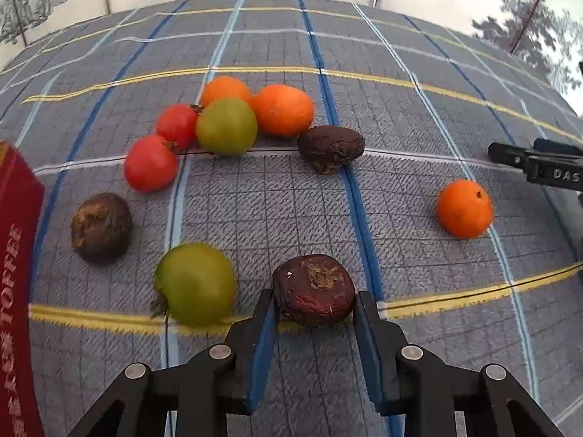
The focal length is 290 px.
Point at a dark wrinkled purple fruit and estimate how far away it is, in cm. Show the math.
Position in the image: (314, 289)
Edges: (275, 296), (353, 284)
Apparent size = sqrt((353 - 275)**2 + (296 - 284)**2) = 79 px
Real size ~ 3.1 cm
Distance = focal length * real size / apparent size = 290 * 3.1 / 79 = 11.4 cm
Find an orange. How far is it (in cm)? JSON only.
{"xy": [464, 203], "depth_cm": 15.7}
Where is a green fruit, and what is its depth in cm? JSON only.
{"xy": [226, 126], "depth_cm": 15.1}
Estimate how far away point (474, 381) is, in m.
0.06
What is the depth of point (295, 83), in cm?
22.8
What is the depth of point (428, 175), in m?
0.19
